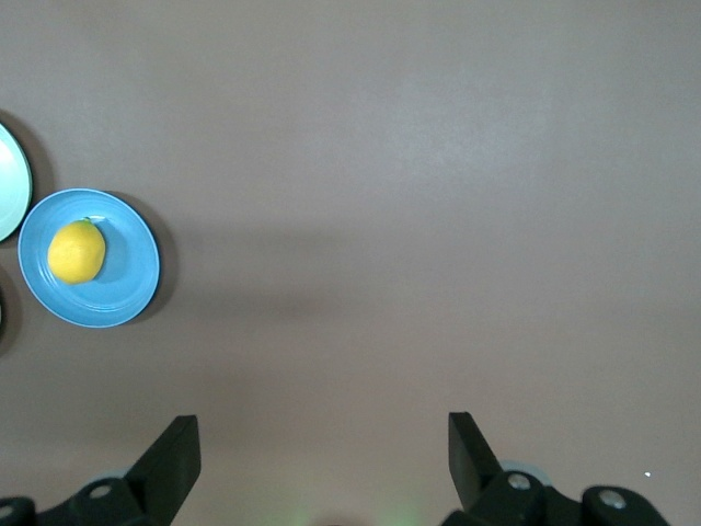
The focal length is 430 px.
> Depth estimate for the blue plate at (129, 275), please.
60.6 cm
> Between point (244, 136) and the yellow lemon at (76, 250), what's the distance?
26.5 cm
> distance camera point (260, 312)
62.5 cm
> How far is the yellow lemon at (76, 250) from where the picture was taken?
54.6 cm
